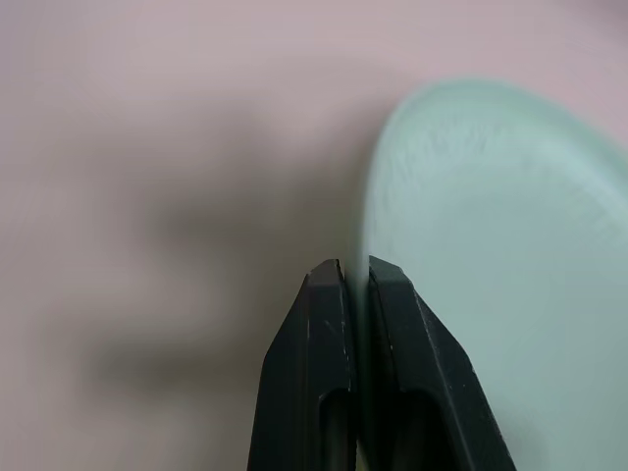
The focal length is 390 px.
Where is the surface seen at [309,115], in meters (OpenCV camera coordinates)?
(-0.002, -0.051, 0.166)

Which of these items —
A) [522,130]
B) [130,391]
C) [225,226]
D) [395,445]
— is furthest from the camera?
[522,130]

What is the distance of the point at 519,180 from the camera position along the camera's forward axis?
0.549 feet

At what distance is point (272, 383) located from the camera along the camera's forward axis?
6.3cm

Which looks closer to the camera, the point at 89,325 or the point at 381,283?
the point at 381,283

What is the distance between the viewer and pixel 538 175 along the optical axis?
172mm

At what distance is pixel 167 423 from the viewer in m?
0.10

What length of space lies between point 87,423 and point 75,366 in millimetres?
15

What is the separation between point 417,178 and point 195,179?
7.8 centimetres

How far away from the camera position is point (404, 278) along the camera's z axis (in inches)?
3.14

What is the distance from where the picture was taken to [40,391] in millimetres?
94

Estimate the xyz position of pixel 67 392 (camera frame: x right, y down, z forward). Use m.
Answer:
(-0.061, 0.039, 0.095)

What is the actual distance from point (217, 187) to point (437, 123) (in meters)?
0.09

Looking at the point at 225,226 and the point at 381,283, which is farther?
the point at 225,226

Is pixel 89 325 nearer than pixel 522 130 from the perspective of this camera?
Yes

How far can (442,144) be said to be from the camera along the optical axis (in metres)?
0.15

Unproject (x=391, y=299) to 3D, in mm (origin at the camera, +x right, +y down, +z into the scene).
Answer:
(15, 12, 73)

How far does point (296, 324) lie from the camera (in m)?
0.07

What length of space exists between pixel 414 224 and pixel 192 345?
79 millimetres

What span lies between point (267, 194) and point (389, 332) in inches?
3.42

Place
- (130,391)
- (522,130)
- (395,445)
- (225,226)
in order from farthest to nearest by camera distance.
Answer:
1. (522,130)
2. (225,226)
3. (130,391)
4. (395,445)

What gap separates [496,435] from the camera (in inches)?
2.22
